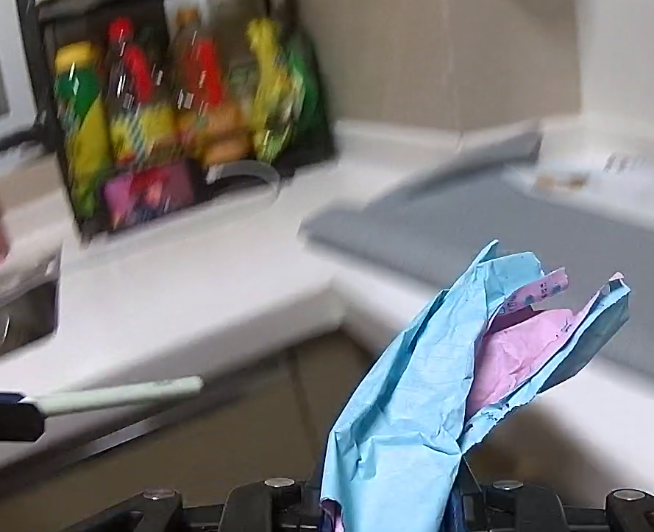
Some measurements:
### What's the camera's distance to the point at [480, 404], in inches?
5.1 inches.

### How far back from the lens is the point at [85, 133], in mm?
706 millimetres.

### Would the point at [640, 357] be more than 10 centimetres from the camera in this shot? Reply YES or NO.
YES.

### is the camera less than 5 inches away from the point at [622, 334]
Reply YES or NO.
NO.

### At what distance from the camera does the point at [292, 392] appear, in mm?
472 millimetres.

